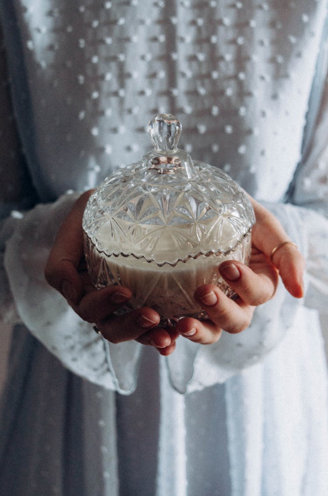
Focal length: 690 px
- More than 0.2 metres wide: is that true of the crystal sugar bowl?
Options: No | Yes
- No
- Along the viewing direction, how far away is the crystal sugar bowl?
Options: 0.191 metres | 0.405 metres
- 0.405 metres
